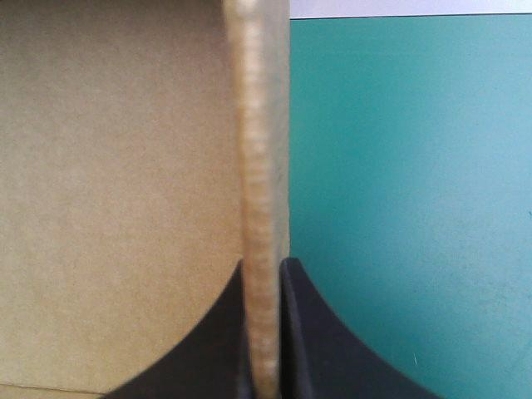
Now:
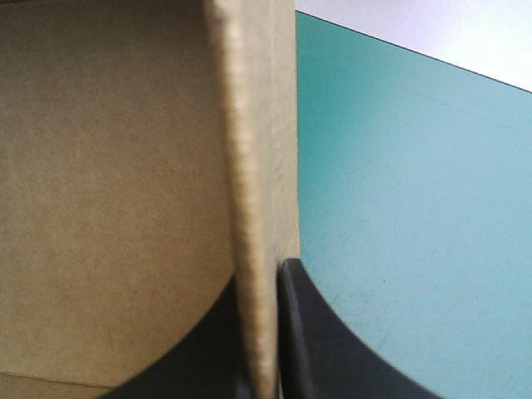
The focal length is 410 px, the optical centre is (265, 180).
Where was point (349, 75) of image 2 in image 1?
[298, 57]
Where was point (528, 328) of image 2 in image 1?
[447, 213]
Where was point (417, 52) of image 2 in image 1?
[349, 19]
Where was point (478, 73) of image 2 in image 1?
[399, 18]
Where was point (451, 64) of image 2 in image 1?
[377, 18]
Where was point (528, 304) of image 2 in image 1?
[446, 194]
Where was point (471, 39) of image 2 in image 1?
out of view
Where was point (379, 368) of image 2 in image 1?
on the gripper
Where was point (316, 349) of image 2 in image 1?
on the gripper
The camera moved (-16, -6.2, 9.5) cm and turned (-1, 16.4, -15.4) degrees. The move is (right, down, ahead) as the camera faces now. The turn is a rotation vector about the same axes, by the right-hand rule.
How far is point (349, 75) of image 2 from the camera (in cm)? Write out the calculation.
Same point in image 1: (298, 57)
Lens distortion: small
Without the rotation = (298, 57) rotated by (1, -16.4, 15.4) degrees = (214, 46)
Shift in x = 214 - 349 = -135 px
Pixels from centre = 214 - 265 = -51 px
Depth = (focal length * move right - pixels from centre * move ahead) / shift = (410 * (-16) - (-51) * 9.5) / (-135) = (-6560 - (-484.5)) / (-135) = -6075.5 / (-135) = 45.0 cm
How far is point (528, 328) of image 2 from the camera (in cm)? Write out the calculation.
Same point in image 1: (447, 213)
Lens distortion: small
Without the rotation = (447, 213) rotated by (1, -16.4, 15.4) degrees = (308, 232)
Shift in x = 308 - 528 = -220 px
Pixels from centre = 308 - 265 = 43 px
Depth = (focal length * move right - pixels from centre * move ahead) / shift = (410 * (-16) - 43 * 9.5) / (-220) = (-6560 - 408.5) / (-220) = -6968.5 / (-220) = 31.7 cm
